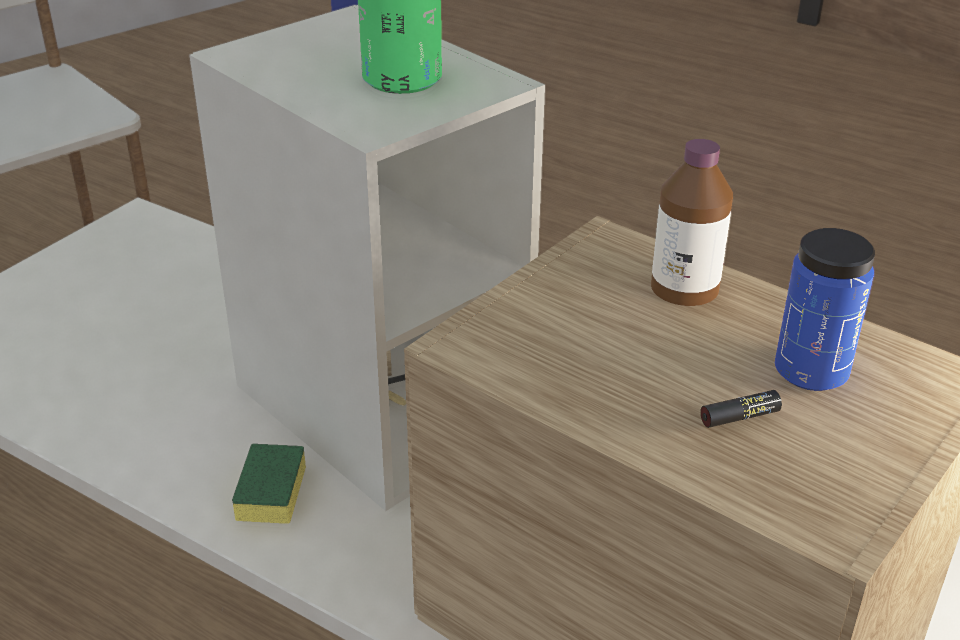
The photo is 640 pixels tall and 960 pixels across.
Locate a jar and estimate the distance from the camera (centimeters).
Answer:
[825,308], 93.6 centimeters

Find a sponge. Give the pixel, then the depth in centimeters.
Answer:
[269, 483], 134.5 centimeters

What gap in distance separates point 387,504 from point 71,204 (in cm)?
213.4

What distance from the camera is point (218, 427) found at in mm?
1477

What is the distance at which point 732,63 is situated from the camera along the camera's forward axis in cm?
398.0

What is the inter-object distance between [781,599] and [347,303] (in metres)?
0.559

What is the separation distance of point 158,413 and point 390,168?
430 millimetres

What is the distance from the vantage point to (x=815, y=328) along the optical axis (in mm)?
950

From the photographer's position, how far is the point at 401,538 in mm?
1322

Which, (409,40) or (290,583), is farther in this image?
(290,583)

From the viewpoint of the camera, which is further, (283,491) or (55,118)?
(55,118)

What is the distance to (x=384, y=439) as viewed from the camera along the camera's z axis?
1.298m

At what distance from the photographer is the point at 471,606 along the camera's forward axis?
1149 millimetres

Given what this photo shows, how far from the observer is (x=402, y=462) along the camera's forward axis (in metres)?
1.407

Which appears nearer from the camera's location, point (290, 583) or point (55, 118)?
point (290, 583)

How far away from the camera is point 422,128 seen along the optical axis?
1138 mm

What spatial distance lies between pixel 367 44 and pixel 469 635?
0.602 m

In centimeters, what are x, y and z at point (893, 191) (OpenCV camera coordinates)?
(114.6, -35.6, 325.4)

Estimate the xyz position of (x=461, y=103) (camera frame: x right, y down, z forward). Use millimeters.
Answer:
(-19, -218, 1185)
